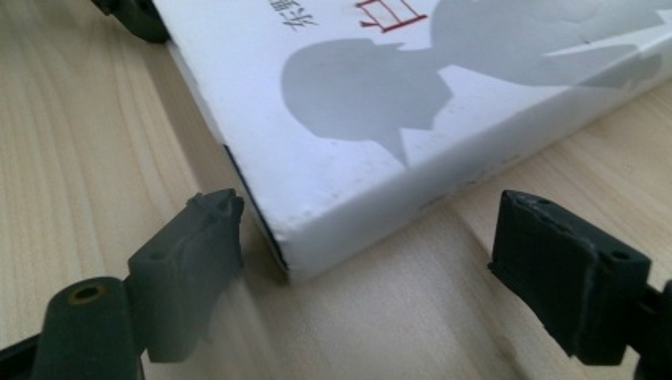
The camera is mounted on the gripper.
Along the viewing direction, how far away is the spot at (531, 331)? Tell me briefly.
Estimated at 9.6cm.
Say the depth of the spot at (255, 323). Answer in a sentence.
It's roughly 9.4cm from the lens.
Determine the distance from the spot at (542, 29) to the spot at (531, 331). Tell me briefly.
roughly 8.4cm
